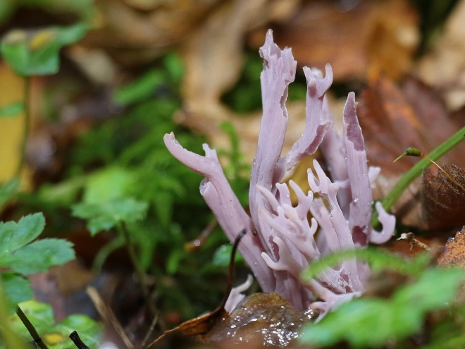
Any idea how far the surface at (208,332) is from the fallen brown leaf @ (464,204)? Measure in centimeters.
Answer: 6.8
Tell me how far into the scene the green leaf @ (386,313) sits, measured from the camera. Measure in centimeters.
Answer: 15.3
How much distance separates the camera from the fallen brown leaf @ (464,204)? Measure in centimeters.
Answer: 21.8
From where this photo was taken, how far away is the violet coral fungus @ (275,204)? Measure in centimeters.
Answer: 20.2
